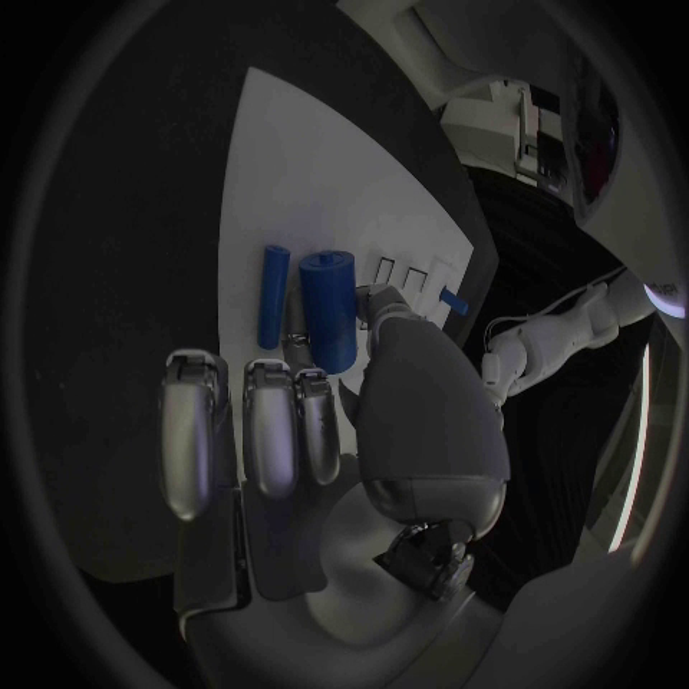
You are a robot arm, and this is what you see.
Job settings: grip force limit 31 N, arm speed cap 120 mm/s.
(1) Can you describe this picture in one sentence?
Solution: A metallic robot hand reaches over a white surface holding blue cylindrical pieces, with a white robotic arm visible off to the right.
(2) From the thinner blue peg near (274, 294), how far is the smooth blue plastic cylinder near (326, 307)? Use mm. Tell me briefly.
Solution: About 31 mm apart.
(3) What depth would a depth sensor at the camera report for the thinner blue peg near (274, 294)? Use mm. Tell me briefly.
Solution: The thinner blue peg near (274, 294) sits about 106 mm away.
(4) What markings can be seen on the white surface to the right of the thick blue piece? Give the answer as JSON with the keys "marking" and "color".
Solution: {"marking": "rectangular outlines", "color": "dark"}
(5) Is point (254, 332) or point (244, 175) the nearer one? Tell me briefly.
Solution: It's point (244, 175).
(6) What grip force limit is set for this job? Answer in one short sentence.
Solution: The grip force limit is 31 N.
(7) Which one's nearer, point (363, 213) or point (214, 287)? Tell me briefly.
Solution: Closer: point (214, 287)
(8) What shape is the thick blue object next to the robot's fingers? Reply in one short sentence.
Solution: It is a cylinder with a small round nub on its end.
